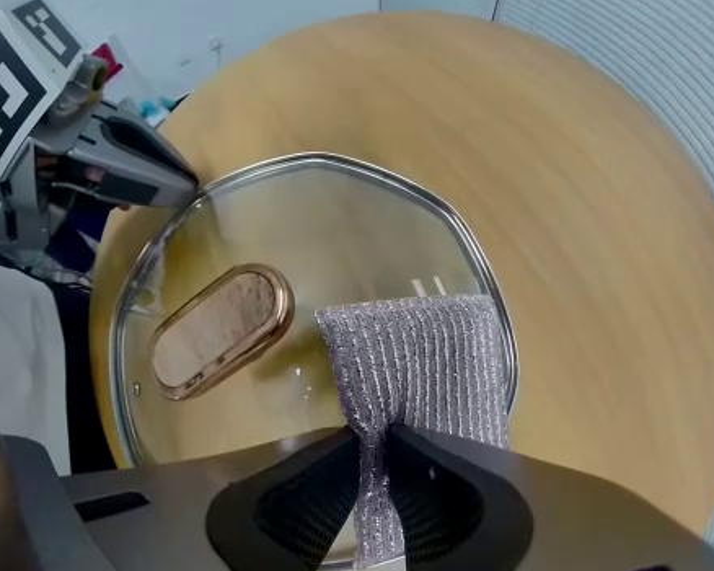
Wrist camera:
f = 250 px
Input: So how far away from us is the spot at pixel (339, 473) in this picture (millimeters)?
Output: 80 mm.
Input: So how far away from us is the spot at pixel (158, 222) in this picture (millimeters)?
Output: 200 mm.
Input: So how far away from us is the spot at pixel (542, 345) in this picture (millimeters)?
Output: 140 mm.
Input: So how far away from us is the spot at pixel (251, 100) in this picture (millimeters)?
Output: 253 mm.
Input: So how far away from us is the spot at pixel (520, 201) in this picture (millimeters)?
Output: 179 mm.
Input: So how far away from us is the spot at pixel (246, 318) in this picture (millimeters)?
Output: 89 mm.
